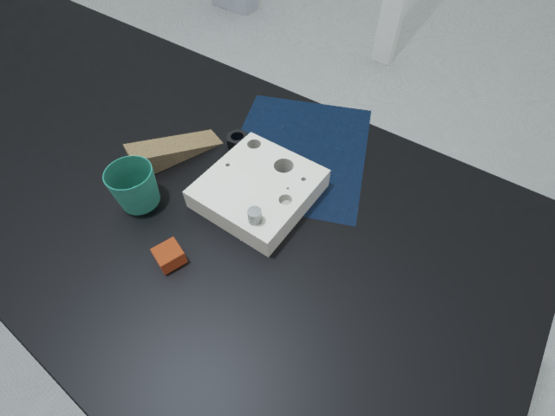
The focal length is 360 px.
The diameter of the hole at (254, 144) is 25 mm.
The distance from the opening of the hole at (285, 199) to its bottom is 14 mm.
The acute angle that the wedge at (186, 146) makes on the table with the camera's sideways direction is 35°.
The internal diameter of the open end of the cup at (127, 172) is 71 mm.
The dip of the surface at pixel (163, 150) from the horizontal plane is 17°.
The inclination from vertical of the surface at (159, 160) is 1°.
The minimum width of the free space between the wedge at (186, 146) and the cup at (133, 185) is 13 mm.
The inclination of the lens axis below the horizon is 52°.
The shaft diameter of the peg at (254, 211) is 21 mm.
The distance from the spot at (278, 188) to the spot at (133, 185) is 256 mm.
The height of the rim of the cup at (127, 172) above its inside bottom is 63 mm.
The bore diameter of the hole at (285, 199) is 21 mm.
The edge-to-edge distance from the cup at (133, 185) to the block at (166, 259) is 84 mm.
